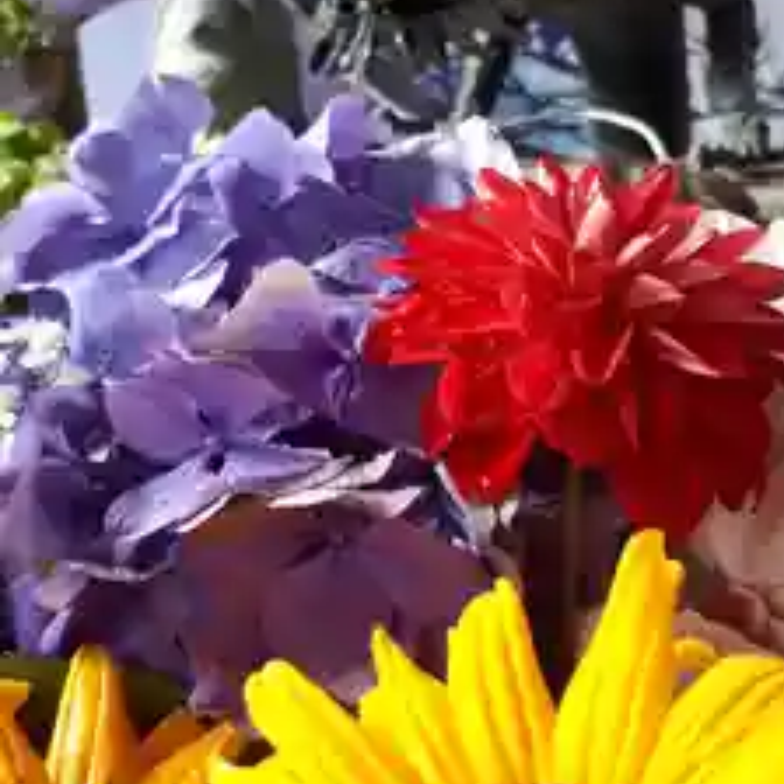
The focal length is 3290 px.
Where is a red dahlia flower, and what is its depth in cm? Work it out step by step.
Position in the image: (593, 341)
Opposite edges: (390, 267), (764, 400)
Size in the image = √((764 - 390)² + (400 - 267)²) = 397 px
Real size ≈ 11.4 cm
Distance from the camera = focal length · real size / size in the image = 3290 · 11.4 / 397 = 94.5 cm
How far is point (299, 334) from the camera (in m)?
1.015
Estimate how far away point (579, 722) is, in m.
0.848
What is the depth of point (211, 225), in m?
1.071
